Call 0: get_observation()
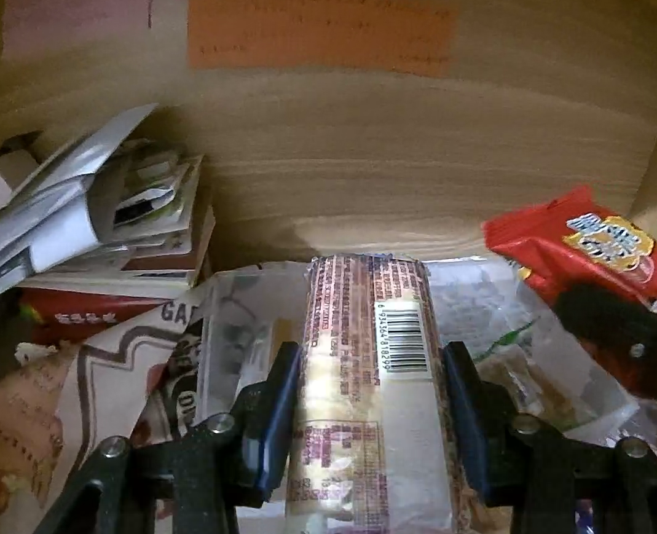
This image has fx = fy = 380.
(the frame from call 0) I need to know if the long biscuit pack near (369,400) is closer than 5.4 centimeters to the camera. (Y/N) N.
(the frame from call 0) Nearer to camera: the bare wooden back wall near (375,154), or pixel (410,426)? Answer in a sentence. That would be pixel (410,426).
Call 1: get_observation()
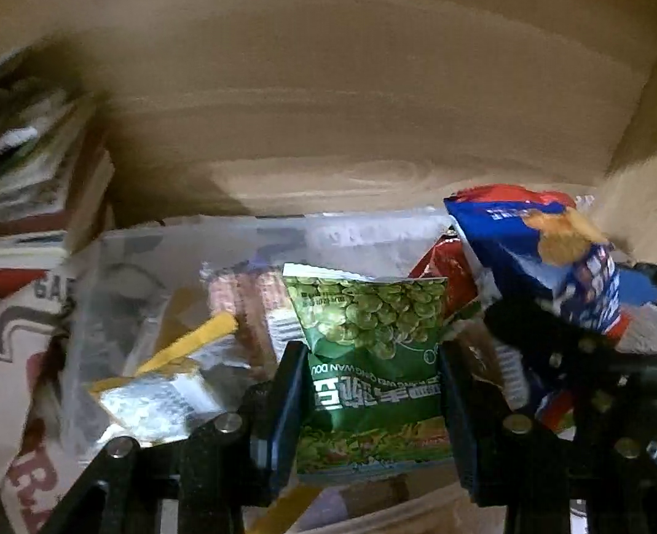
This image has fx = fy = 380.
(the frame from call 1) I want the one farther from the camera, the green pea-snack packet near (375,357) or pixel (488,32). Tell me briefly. Farther: pixel (488,32)
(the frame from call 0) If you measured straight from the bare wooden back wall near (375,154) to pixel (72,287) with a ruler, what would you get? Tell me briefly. Roughly 26.3 centimeters in a straight line.
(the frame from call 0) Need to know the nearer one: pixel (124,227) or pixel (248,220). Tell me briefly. Looks like pixel (124,227).
